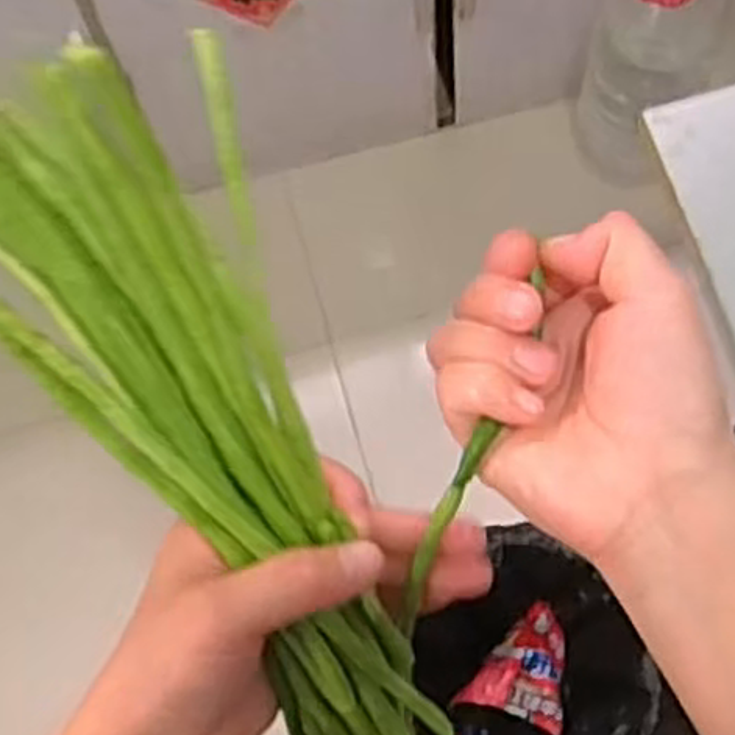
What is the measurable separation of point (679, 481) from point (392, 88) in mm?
1463

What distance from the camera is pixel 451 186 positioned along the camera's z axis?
192.4cm

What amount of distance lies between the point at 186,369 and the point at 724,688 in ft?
0.642

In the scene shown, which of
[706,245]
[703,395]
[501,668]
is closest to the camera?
[703,395]

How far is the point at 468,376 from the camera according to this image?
1.169 feet

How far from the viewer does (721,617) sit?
315mm

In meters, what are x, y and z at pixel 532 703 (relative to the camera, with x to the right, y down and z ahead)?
(0.174, 0.351, 1.097)

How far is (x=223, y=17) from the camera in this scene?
1468 millimetres

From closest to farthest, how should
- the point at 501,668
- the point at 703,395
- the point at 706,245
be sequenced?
1. the point at 703,395
2. the point at 706,245
3. the point at 501,668

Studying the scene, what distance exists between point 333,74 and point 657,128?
869mm

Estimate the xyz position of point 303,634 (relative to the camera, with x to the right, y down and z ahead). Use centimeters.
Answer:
(-2.2, 9.5, 38.1)

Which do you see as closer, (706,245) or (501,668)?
(706,245)

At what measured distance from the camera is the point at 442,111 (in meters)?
1.834

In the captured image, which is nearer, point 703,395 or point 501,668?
point 703,395

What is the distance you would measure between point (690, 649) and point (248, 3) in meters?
1.295

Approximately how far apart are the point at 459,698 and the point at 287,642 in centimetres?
77.4

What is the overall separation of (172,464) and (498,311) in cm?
11.5

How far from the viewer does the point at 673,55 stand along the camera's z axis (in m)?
1.675

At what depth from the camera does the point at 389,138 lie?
5.877 feet

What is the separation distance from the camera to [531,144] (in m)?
1.839

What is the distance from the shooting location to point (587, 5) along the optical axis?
1.607 meters

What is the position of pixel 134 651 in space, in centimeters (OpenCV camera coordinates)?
(-7.8, 9.7, 36.9)
